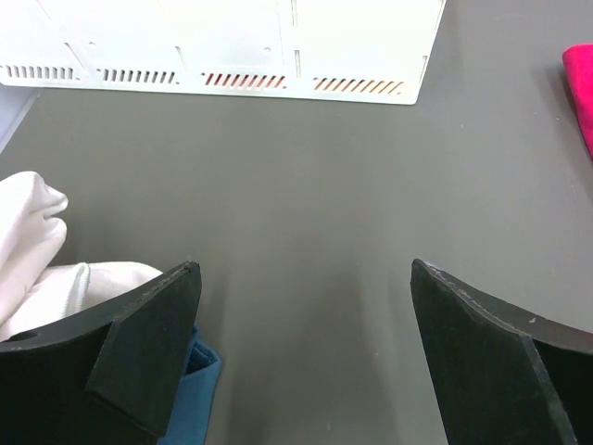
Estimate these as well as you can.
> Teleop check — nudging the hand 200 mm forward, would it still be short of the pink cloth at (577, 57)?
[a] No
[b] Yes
a
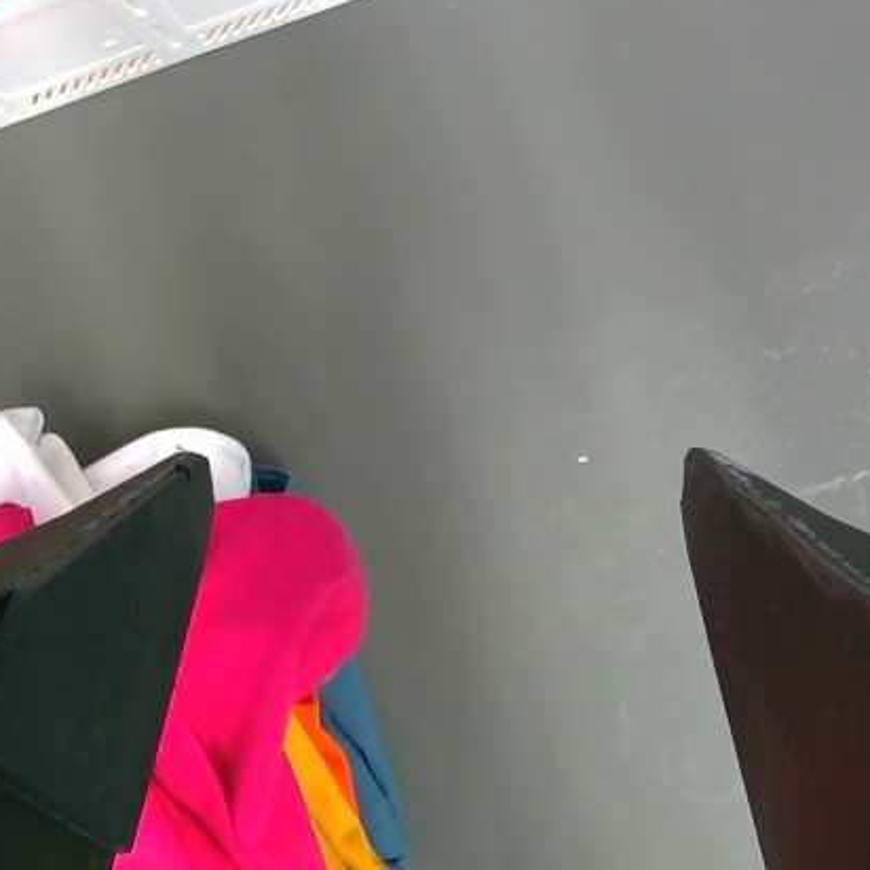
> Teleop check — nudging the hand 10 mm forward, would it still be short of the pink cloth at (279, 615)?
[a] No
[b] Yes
b
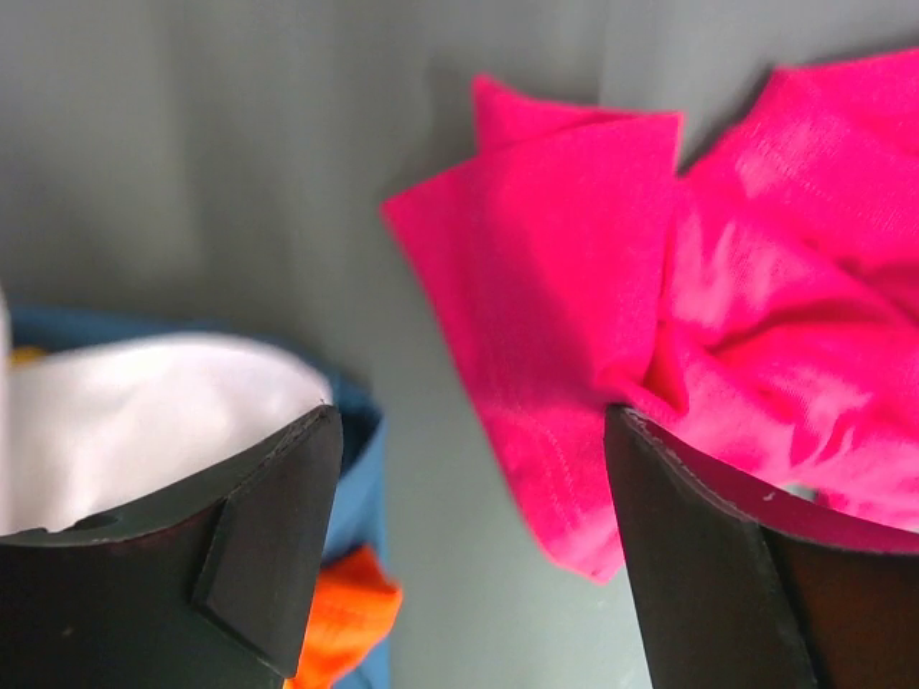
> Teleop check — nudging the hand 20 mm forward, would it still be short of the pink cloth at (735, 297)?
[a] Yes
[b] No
a
